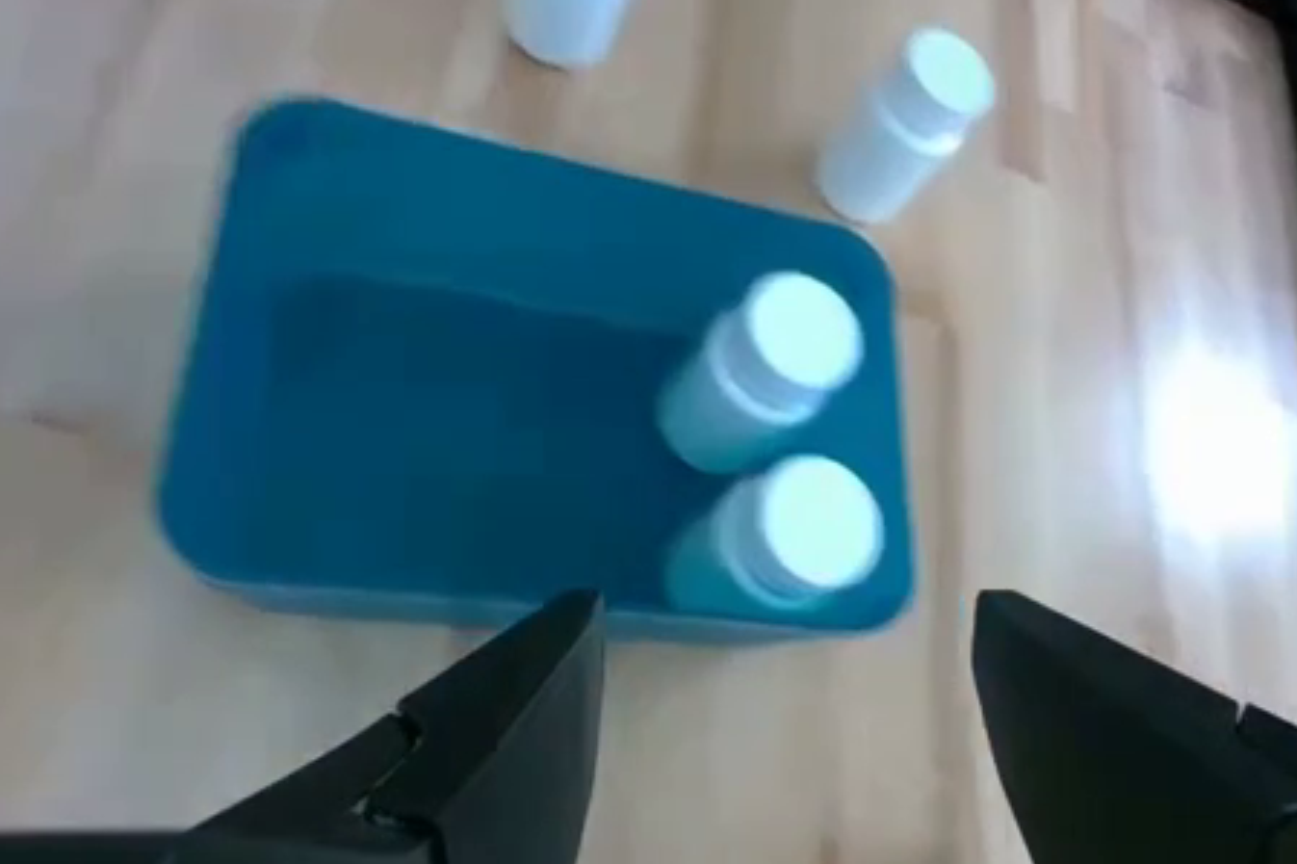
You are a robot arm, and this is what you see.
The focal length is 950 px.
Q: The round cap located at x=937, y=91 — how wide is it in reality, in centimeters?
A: Roughly 3.5 centimeters.
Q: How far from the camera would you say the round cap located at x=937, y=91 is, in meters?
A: Roughly 0.328 meters.
